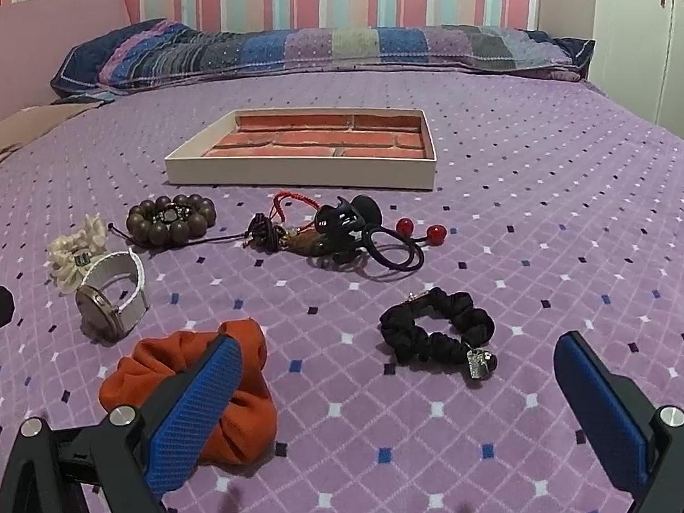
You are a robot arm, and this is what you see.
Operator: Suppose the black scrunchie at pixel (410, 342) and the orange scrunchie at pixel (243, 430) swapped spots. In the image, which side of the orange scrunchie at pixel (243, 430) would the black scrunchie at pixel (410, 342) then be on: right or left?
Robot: left
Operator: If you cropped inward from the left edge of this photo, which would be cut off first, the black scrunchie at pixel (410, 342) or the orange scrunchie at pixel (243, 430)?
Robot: the orange scrunchie
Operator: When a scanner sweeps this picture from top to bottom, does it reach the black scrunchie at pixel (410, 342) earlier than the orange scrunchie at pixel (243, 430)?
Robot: yes
